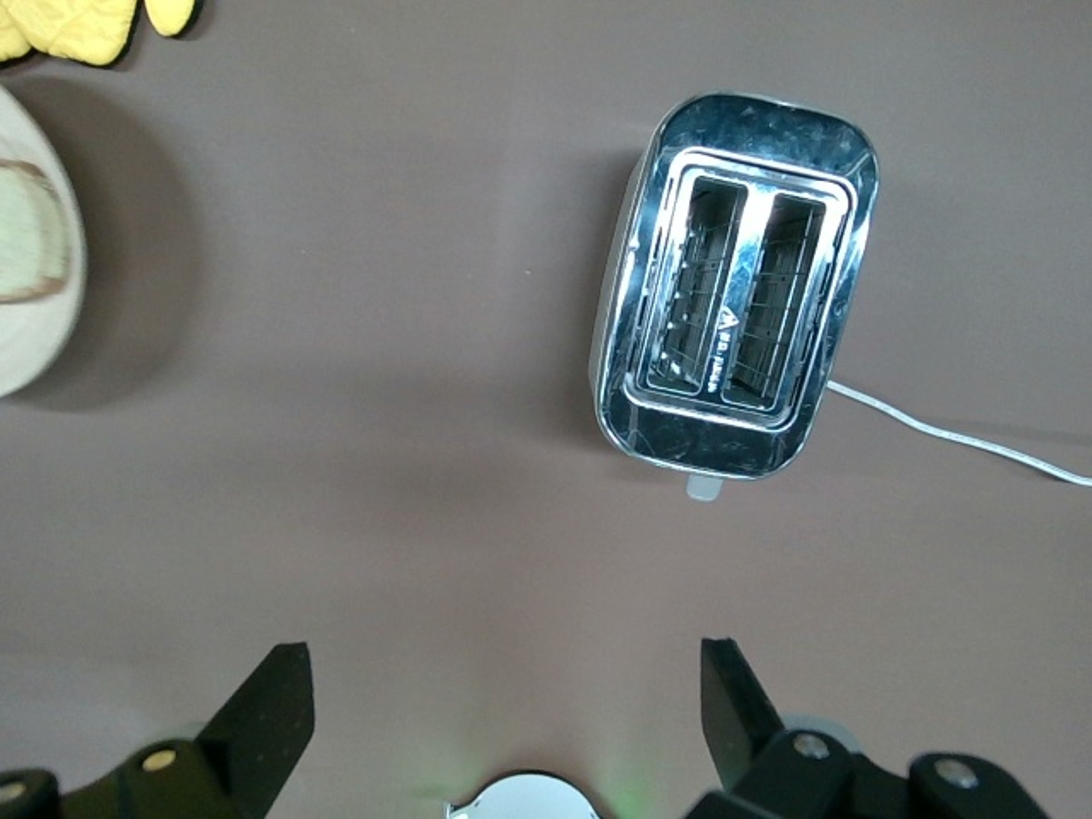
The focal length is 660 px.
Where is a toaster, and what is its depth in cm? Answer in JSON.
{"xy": [734, 282], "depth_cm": 43.2}
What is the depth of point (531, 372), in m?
0.630
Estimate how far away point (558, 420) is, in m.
0.638
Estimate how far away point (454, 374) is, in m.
0.632
